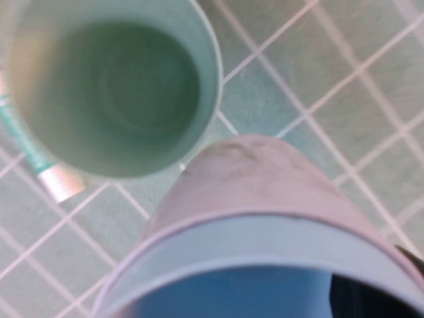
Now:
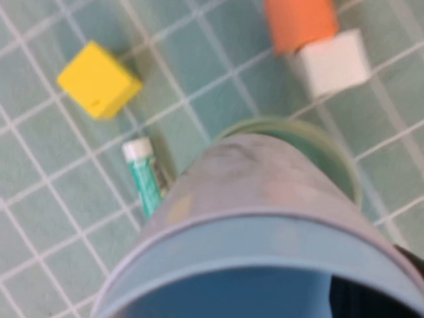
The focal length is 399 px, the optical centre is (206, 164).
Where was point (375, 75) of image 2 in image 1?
out of view
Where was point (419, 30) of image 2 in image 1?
out of view
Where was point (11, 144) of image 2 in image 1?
out of view
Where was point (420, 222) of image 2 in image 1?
[333, 111]
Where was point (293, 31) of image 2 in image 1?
out of view
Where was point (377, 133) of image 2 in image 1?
[268, 21]
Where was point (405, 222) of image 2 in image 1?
[318, 115]
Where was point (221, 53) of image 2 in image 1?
out of view
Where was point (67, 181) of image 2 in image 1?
out of view
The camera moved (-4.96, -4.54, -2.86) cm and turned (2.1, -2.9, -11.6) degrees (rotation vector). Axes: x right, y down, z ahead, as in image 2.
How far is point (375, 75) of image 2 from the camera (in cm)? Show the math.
Match in image 1: out of view, so can't triangulate
Depth ≈ 26.3 cm
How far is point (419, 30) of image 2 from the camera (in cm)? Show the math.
Match in image 1: out of view, so can't triangulate
Depth ≈ 26.0 cm
